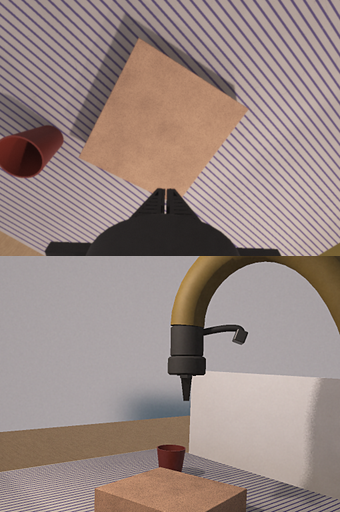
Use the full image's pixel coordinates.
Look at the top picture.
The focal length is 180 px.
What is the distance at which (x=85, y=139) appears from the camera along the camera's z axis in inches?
15.26

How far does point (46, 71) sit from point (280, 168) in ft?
1.750

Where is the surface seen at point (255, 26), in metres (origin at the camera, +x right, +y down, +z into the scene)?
(0.152, -0.181, 0.325)

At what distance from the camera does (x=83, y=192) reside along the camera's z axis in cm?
43.2

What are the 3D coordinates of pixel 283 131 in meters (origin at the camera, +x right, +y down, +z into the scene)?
(0.245, 0.007, 0.395)

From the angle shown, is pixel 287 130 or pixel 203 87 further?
pixel 287 130

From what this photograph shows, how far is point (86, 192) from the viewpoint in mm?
433

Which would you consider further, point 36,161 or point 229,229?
point 229,229

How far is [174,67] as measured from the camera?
29.3 centimetres

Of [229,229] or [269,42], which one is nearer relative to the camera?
[269,42]

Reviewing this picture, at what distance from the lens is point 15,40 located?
320 millimetres

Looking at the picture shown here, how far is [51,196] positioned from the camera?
0.434 meters

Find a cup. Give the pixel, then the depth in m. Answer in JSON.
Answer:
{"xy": [25, 153], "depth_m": 0.350}

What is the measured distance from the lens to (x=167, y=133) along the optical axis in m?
0.330

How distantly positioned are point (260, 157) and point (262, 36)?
0.251 meters

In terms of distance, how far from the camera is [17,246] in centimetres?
137.0

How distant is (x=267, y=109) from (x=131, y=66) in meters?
0.284

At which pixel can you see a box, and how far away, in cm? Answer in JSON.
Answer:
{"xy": [160, 123], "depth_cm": 32.4}

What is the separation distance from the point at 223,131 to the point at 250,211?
10.53 inches
